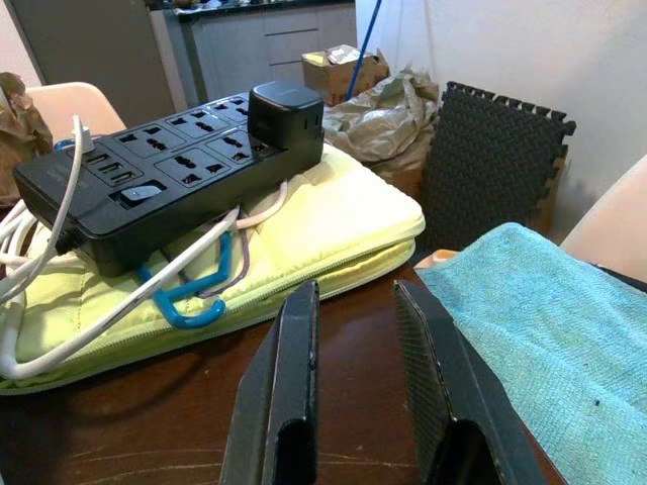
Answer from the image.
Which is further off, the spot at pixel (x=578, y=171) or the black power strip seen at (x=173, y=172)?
the spot at pixel (x=578, y=171)
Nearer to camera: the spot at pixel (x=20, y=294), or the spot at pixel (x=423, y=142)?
the spot at pixel (x=20, y=294)
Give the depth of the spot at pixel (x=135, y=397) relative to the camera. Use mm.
roughly 190 mm
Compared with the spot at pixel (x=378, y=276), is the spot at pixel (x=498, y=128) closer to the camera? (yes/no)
no
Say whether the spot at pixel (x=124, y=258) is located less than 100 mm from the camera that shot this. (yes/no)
no
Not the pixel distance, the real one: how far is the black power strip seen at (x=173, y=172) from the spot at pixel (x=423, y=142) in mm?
roughly 1275 mm
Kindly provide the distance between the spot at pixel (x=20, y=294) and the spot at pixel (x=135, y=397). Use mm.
roughly 92 mm
